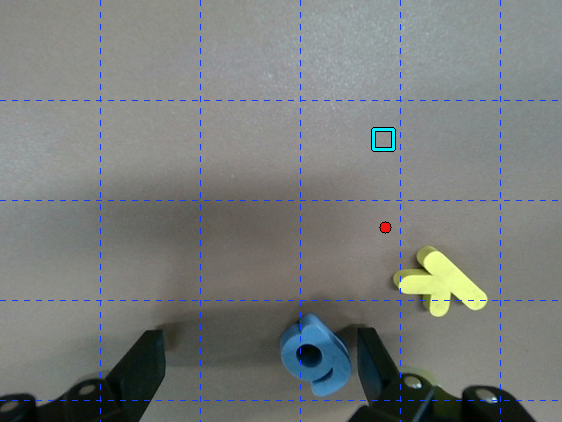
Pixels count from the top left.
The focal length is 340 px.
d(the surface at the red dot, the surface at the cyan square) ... 0.034m.
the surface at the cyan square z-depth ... 0.128m.
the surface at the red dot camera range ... 0.136m.
